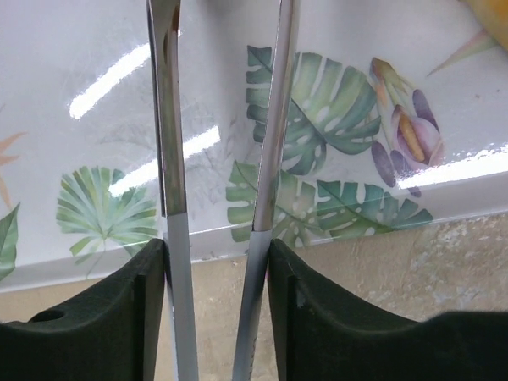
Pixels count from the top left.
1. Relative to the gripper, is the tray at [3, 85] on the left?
yes
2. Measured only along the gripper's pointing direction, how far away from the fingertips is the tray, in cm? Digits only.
11.0
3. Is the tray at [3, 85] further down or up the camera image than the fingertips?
up
